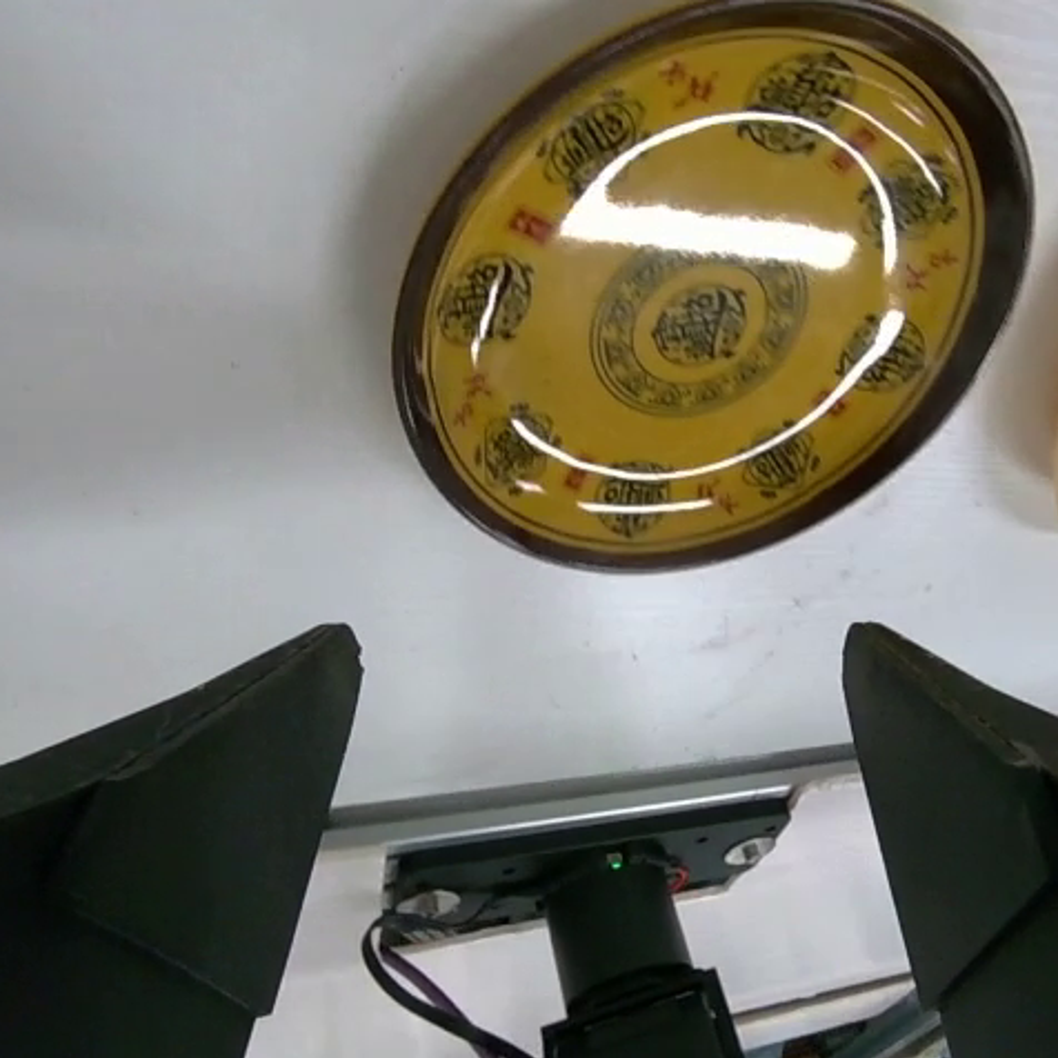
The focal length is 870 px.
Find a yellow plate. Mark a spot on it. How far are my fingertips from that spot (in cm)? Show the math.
Where the fingertips would meet: pixel (594, 641), depth ≈ 14.9 cm
Yellow plate: pixel (719, 272), depth ≈ 20.2 cm
Forward = object depth − fingertip depth = 20.2 − 14.9 = 5.3 cm
Right of the fingertips ≈ 2.7 cm
Down from the fingertips ≈ -8.0 cm
Distance = √(forward² + right² + down²) = √(5.3² + 2.7² + (-8.0)²) = 10.0 cm
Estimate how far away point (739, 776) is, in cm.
41.7
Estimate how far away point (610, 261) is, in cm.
19.1
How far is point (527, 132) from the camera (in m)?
0.158
